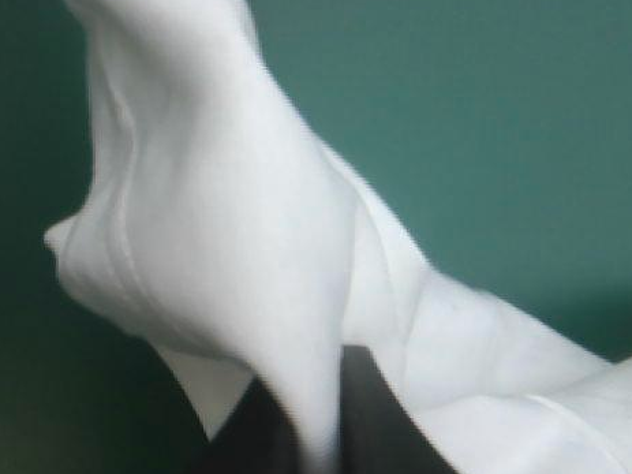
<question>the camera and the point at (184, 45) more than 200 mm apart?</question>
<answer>no</answer>
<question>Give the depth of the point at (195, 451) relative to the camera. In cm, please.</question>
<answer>23.6 cm or so.</answer>
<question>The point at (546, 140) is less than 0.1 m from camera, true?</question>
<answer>no</answer>
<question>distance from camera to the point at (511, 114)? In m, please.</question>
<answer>Estimated at 0.246 m.</answer>
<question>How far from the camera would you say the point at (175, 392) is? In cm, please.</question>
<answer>23.6 cm.</answer>
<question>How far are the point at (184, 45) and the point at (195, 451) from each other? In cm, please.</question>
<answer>The distance is about 16.4 cm.</answer>
